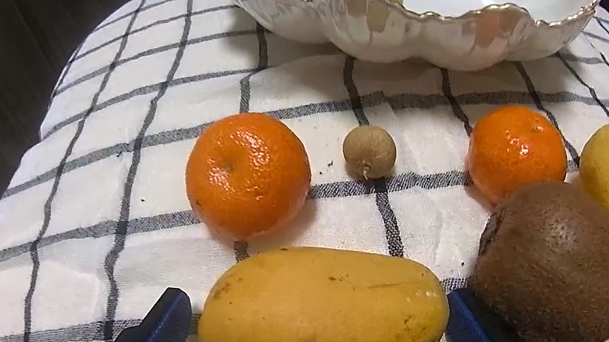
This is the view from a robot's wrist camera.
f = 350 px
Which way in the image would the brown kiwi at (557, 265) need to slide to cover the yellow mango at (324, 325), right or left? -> left
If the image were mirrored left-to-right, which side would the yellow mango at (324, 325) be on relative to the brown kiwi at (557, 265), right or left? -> right
